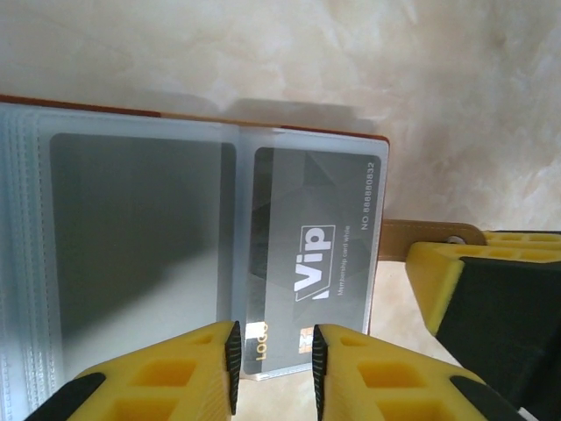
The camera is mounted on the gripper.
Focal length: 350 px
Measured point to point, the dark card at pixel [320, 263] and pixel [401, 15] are 12.6 cm apart.
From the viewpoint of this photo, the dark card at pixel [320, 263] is 13.4 cm away.
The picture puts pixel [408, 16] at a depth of 16.6 cm.
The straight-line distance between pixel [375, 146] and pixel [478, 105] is 11.7 cm.
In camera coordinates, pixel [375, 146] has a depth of 13.6 cm.
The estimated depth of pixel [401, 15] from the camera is 16.4 cm.
